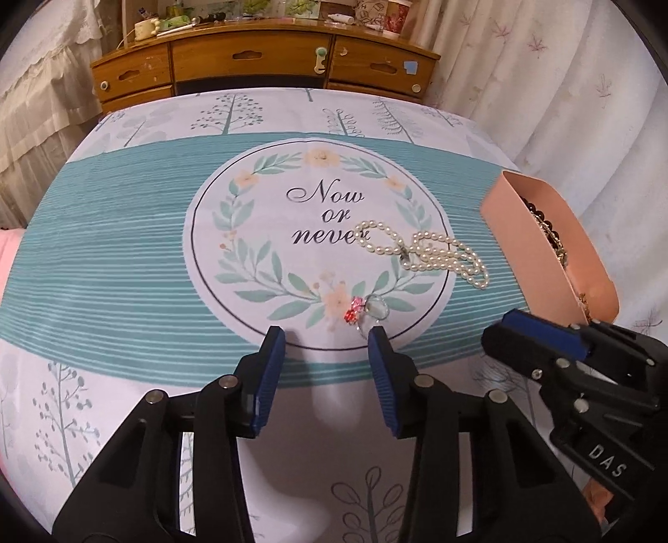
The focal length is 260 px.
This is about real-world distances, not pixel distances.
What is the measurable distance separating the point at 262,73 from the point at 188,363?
818 mm

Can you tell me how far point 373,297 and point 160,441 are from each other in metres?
0.132

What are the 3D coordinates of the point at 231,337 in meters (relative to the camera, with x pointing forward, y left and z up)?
(0.126, 0.051, -0.040)

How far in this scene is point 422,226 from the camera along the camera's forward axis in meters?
0.191

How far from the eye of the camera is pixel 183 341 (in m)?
0.119

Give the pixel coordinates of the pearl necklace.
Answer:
(434,255)

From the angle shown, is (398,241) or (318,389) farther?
(398,241)

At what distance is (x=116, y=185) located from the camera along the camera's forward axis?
171 millimetres

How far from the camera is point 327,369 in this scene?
0.125 m

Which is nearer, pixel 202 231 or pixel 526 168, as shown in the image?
pixel 202 231

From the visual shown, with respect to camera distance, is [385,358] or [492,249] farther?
[492,249]

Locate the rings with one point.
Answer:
[365,311]

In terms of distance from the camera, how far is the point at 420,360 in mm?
134

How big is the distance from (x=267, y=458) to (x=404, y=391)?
8.0cm

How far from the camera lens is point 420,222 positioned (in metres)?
0.193

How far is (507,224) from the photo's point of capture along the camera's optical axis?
184 mm

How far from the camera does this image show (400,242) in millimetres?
176

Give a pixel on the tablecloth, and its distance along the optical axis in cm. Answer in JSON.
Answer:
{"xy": [125, 259], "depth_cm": 13.7}

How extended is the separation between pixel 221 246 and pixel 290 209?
0.182 ft

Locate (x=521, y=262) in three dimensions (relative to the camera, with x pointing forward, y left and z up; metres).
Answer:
(0.172, -0.165, 0.000)
